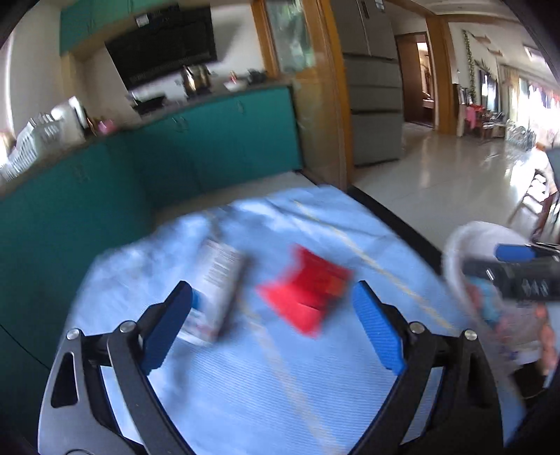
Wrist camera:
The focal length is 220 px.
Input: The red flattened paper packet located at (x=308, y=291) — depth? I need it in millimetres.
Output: 197
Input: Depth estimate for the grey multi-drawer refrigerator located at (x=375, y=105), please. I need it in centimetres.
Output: 143.3
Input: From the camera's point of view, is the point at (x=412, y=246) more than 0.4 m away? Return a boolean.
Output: True
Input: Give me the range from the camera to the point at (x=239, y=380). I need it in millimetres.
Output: 155
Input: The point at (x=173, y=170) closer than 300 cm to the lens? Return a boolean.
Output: True
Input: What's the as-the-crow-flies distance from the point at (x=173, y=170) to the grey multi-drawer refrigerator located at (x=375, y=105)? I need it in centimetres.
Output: 170.5
